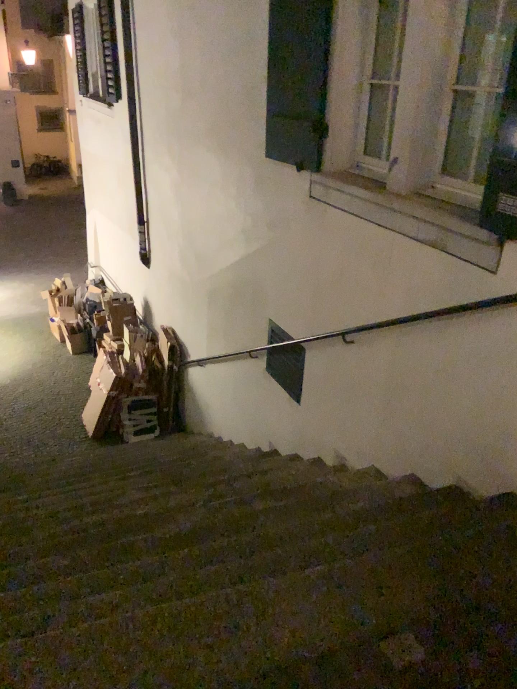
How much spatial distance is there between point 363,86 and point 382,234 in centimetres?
90

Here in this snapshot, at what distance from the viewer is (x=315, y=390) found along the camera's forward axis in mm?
3969

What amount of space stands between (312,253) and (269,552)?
209 centimetres

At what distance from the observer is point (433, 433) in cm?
287

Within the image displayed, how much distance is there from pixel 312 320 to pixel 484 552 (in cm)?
217

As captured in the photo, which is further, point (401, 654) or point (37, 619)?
point (37, 619)

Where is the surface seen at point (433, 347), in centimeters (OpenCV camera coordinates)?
(86, 5, 281)

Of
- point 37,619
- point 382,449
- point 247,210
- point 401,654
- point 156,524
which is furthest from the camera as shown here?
point 247,210

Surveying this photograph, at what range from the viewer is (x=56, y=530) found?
9.83ft

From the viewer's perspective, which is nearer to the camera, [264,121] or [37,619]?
[37,619]

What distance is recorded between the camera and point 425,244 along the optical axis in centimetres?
274

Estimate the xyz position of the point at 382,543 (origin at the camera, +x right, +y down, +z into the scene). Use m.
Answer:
(0.45, 0.75, 2.08)

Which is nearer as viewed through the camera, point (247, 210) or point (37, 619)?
point (37, 619)

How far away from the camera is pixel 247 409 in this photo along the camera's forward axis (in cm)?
497

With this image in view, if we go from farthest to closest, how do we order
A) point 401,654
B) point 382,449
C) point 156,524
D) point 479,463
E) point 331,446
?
point 331,446 → point 382,449 → point 156,524 → point 479,463 → point 401,654

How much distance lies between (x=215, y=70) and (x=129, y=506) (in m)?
3.30

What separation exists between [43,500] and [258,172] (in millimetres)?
2772

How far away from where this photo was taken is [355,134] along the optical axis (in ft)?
11.1

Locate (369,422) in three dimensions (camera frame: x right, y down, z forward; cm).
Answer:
(66, 51, 341)

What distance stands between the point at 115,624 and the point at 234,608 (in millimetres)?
337

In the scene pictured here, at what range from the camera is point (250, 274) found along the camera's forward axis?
184 inches

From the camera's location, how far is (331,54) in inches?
127

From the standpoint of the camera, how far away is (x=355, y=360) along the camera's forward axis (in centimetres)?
347
